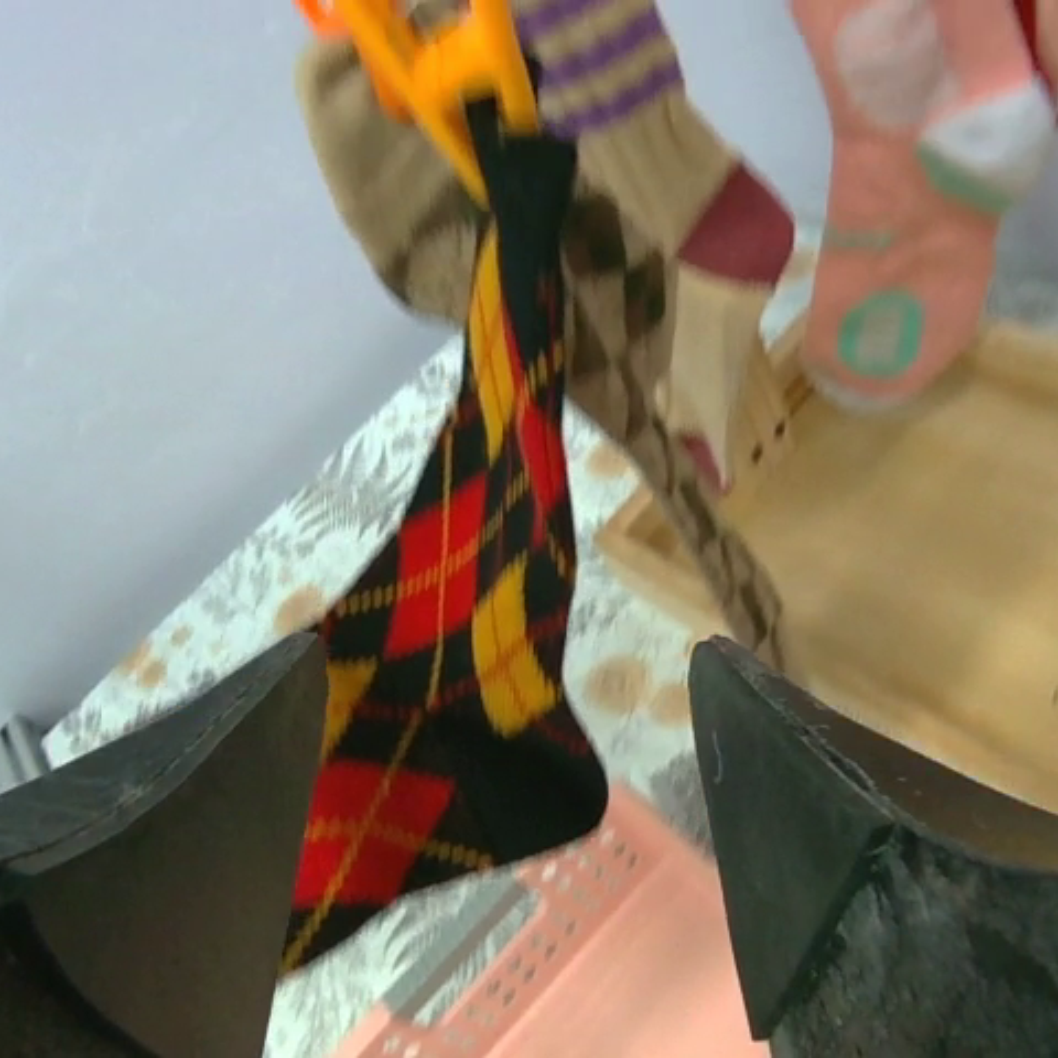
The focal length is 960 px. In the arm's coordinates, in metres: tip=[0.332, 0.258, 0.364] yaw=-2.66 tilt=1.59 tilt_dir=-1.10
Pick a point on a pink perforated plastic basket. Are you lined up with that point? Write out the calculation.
Pink perforated plastic basket: pixel (609, 979)
Spot straight below the gripper: below the picture
Offset right in the picture ≈ -0.117 m
Offset up in the picture ≈ 0.058 m
Picture right, in the arm's axes = (cos(yaw), sin(yaw)) = (cos(-2.66), sin(-2.66)) = (-0.886, -0.463)
Picture up, in the arm's axes = (-sin(yaw), cos(yaw)) = (0.463, -0.886)
Move = offset right × picture right + offset up × picture up = -0.117 × (-0.886, -0.463) + 0.058 × (0.463, -0.886) = (0.131, 0.003) m
New position = tip + move = (0.332, 0.258) + (0.131, 0.003) = (0.463, 0.261) m
Distance to move = √(0.131² + 0.003²) = 0.131 m
Lined up (within 0.02 m)? 0.131 ≥ 0.02, so no
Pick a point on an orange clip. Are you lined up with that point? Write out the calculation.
Orange clip: pixel (435, 71)
Spot straight below the gripper: below the picture
Offset right in the picture ≈ 0.014 m
Offset up in the picture ≈ 0.078 m
Picture right, in the arm's axes = (cos(yaw), sin(yaw)) = (cos(-2.66), sin(-2.66)) = (-0.886, -0.463)
Picture up, in the arm's axes = (-sin(yaw), cos(yaw)) = (0.463, -0.886)
Move = offset right × picture right + offset up × picture up = 0.014 × (-0.886, -0.463) + 0.078 × (0.463, -0.886) = (0.024, -0.076) m
New position = tip + move = (0.332, 0.258) + (0.024, -0.076) = (0.356, 0.182) m
Distance to move = √(0.024² + (-0.076)²) = 0.080 m
Lined up (within 0.02 m)? 0.080 ≥ 0.02, so no
